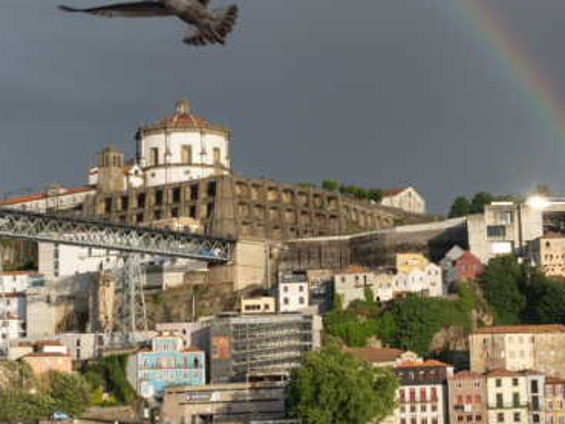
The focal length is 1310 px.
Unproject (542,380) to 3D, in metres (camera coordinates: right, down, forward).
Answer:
(14.84, 9.65, 75.28)

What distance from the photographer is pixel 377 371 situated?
73587 millimetres

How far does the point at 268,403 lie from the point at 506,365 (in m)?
14.5

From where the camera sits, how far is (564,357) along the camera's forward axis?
79.8m

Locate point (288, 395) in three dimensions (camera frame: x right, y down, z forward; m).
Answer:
(0.33, 10.05, 71.15)

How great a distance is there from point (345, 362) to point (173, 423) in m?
11.7

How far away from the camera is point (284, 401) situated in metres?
75.7

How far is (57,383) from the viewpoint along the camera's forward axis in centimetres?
7144

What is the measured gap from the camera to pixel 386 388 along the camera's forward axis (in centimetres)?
7132

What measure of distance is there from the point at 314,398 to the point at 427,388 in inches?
364

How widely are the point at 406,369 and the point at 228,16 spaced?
68.3 m

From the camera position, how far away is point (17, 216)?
6801 cm

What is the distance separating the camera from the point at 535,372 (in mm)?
75654

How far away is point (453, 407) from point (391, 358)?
5490mm

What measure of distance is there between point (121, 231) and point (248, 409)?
12.8 metres

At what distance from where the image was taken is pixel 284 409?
75.7 m

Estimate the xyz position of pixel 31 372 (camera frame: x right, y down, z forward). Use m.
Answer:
(-13.93, 8.92, 71.50)

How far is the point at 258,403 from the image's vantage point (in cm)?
7626
